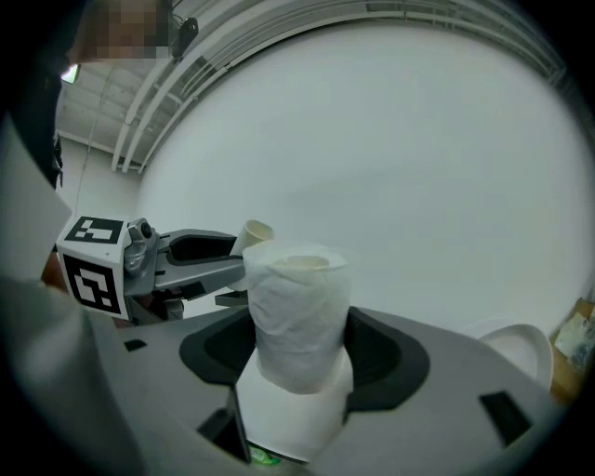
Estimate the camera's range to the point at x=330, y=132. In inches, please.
Around 11.9 inches.
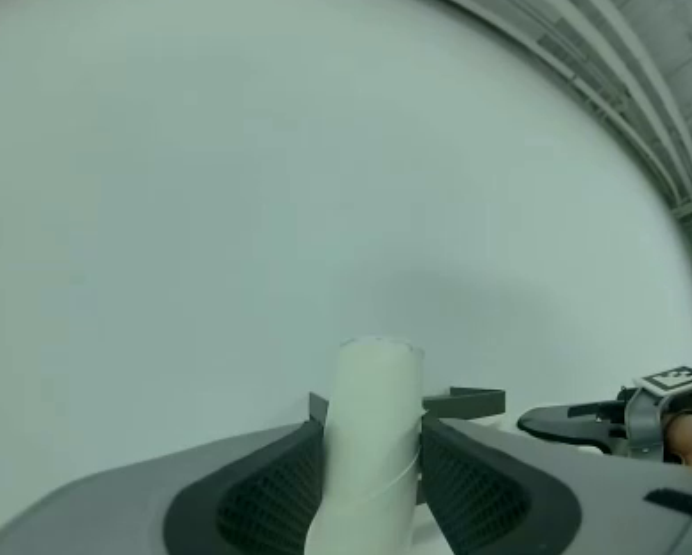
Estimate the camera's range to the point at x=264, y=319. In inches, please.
Around 10.2 inches.
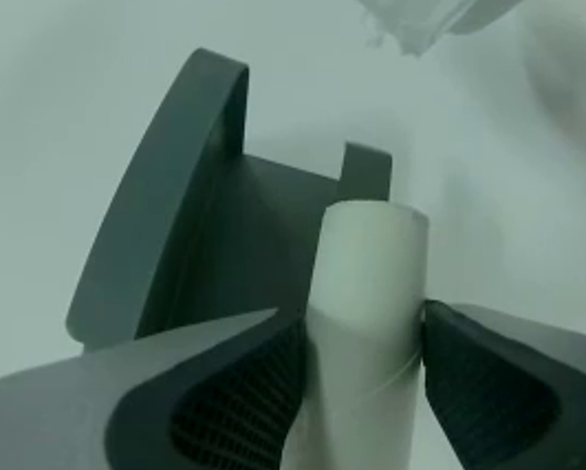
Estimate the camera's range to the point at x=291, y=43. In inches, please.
Around 9.1 inches.
